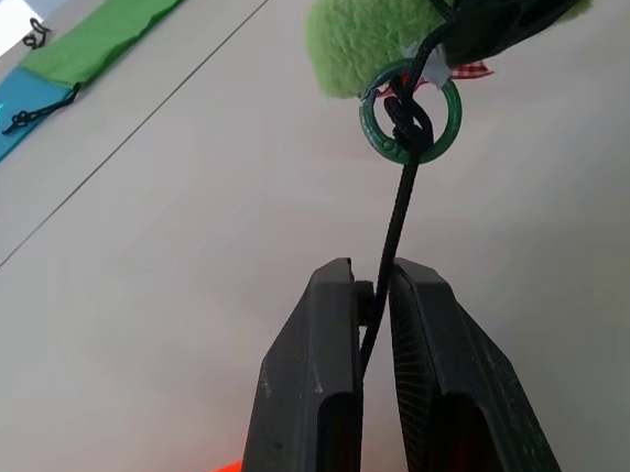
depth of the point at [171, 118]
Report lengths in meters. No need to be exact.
The depth is 0.25 meters.
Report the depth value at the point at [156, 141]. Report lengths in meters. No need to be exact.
Around 0.24 meters.
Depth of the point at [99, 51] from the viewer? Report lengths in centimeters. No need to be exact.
35 centimeters.
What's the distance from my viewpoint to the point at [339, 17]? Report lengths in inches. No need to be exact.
4 inches or so.
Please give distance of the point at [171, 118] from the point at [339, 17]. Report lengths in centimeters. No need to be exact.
The distance is about 17 centimeters.
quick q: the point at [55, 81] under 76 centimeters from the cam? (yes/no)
Yes.
